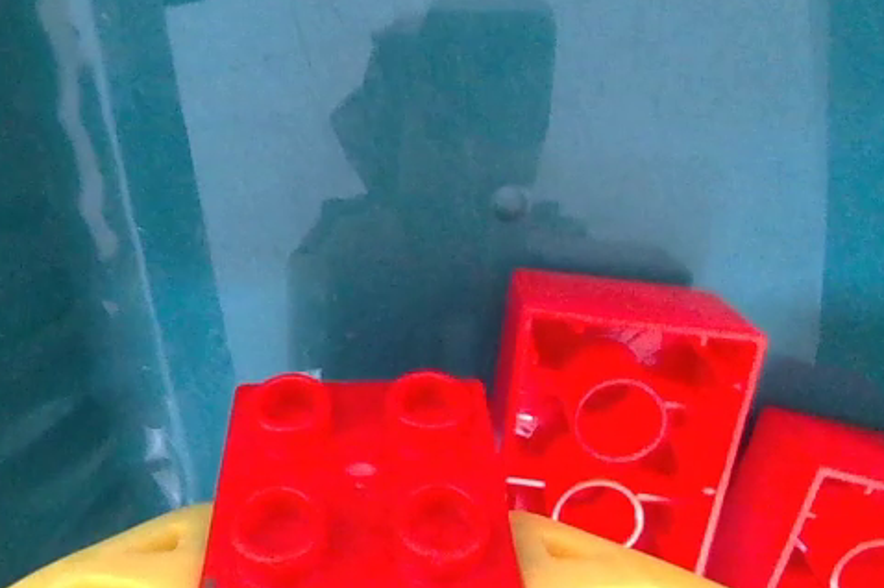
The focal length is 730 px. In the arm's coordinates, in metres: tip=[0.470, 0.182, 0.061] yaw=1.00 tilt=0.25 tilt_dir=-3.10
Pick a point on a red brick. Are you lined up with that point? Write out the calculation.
Red brick: at (359, 514)
Spot straight below the gripper: (378, 548)
Error right in the picture ≈ -0.001 m
Error up in the picture ≈ 0.014 m
Picture right, in the arm's axes = (cos(yaw), sin(yaw)) = (cos(1.00), sin(1.00)) = (0.540, 0.841)
Picture up, in the arm's axes = (-sin(yaw), cos(yaw)) = (-0.841, 0.540)
Move = error right · picture right + error up · picture up = -0.001 · (0.540, 0.841) + 0.014 · (-0.841, 0.540) = (-0.012, 0.007) m
Goal = tip + move = (0.470, 0.182) + (-0.012, 0.007) = (0.458, 0.189) m
Distance to move = √((-0.012)² + 0.007²) = 0.014 m
Lined up (within 0.02 m)? 0.014 < 0.02, so yes
